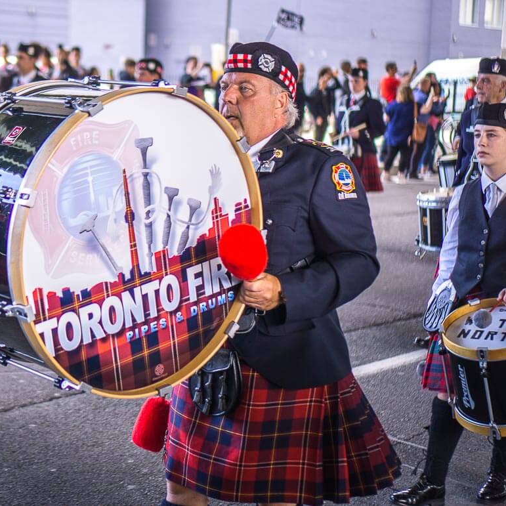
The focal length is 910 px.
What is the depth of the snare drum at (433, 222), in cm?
535.9
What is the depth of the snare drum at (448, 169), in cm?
569.9
